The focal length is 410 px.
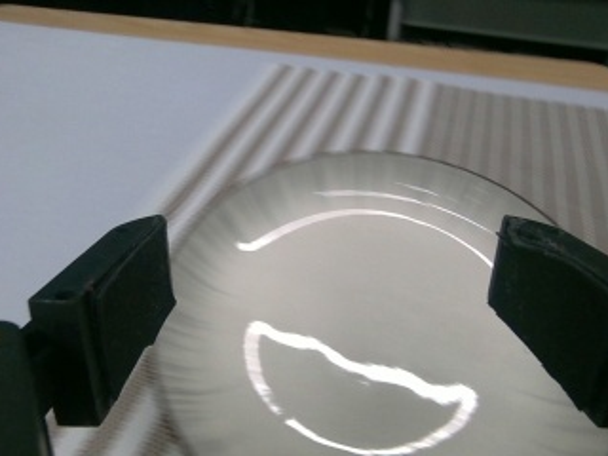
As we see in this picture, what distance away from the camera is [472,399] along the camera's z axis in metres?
0.166

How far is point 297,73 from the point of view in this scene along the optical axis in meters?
0.362

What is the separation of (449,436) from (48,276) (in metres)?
0.210

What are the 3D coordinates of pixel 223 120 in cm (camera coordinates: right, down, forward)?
(-6.2, -8.2, 31.5)

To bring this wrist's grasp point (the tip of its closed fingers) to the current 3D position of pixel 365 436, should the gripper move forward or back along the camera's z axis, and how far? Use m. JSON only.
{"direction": "forward", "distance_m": 0.046}

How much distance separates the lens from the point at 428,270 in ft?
0.690

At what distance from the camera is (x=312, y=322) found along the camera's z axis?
193 mm

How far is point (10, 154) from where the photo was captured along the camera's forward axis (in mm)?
299

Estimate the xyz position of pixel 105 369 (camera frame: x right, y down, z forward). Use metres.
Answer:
(-0.035, 0.025, 0.071)

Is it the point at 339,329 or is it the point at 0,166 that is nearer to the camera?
the point at 339,329

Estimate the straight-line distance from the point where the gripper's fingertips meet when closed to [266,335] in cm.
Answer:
9.0

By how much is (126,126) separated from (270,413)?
25.0 centimetres

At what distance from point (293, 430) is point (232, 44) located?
0.382 m

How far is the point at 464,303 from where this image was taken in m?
0.196

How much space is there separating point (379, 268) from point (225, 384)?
93 mm

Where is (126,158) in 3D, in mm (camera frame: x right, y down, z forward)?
(-125, -49, 288)

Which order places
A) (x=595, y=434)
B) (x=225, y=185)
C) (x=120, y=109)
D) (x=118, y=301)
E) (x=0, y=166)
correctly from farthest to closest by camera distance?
(x=120, y=109) > (x=0, y=166) > (x=225, y=185) > (x=595, y=434) > (x=118, y=301)

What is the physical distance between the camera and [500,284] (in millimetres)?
99

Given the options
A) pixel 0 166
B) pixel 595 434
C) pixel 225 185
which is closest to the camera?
pixel 595 434

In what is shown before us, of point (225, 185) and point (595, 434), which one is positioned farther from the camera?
point (225, 185)

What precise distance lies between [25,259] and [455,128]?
0.939 feet

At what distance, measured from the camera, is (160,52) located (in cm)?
40.9

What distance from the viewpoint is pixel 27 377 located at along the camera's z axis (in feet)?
0.178

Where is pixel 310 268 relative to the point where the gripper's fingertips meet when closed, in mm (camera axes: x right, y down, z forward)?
(-4, 13, 102)

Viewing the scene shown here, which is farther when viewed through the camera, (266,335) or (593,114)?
(593,114)

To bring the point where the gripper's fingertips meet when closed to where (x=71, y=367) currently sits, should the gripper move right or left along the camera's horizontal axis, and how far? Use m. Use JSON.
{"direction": "left", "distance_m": 0.045}

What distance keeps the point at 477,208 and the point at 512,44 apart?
4.909 ft
